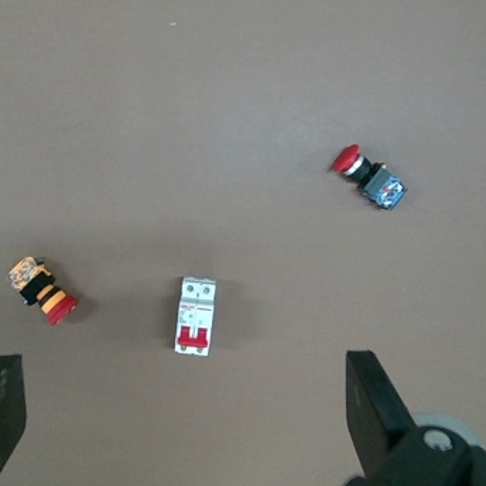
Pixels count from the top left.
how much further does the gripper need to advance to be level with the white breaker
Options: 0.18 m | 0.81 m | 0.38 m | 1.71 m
0.38 m
